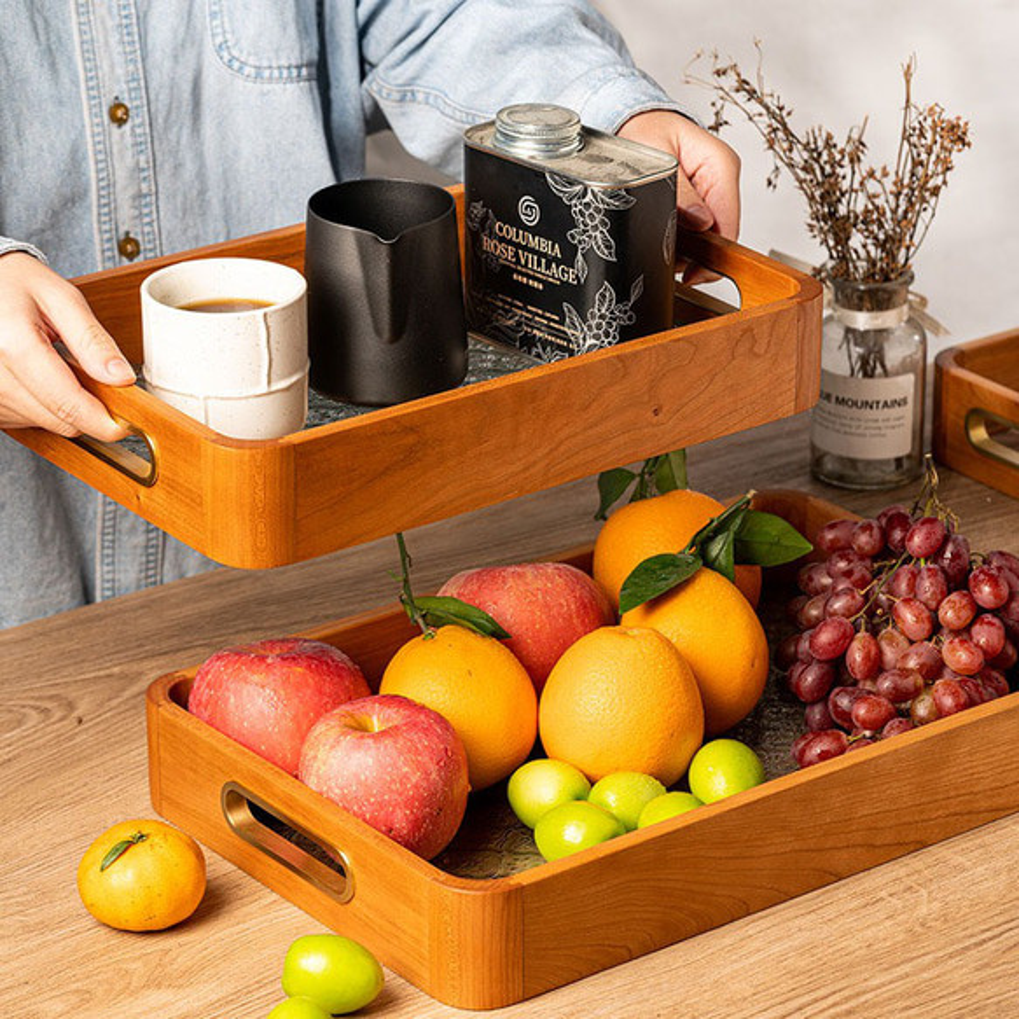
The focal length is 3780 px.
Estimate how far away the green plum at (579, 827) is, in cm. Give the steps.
Edges: (538, 851), (618, 819)
True span ≈ 4.1 cm
Span in pixels = √((618 − 538)² + (851 − 819)²) = 86 px
Depth = focal length × true span ÷ span in pixels = 3780 × 4.1 ÷ 86 = 180.2 cm
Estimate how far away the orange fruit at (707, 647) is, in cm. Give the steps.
Edges: (657, 599), (748, 716)
True span ≈ 7.4 cm
Span in pixels = √((748 − 657)² + (716 − 599)²) = 148 px
Depth = focal length × true span ÷ span in pixels = 3780 × 7.4 ÷ 148 = 189.0 cm
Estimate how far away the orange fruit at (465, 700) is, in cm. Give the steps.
Edges: (410, 640), (525, 761)
True span ≈ 8.2 cm
Span in pixels = √((525 − 410)² + (761 − 640)²) = 167 px
Depth = focal length × true span ÷ span in pixels = 3780 × 8.2 ÷ 167 = 185.6 cm
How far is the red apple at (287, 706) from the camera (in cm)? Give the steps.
Edges: (188, 709), (369, 688)
True span ≈ 8.9 cm
Span in pixels = √((369 − 188)² + (709 − 688)²) = 182 px
Depth = focal length × true span ÷ span in pixels = 3780 × 8.9 ÷ 182 = 184.8 cm
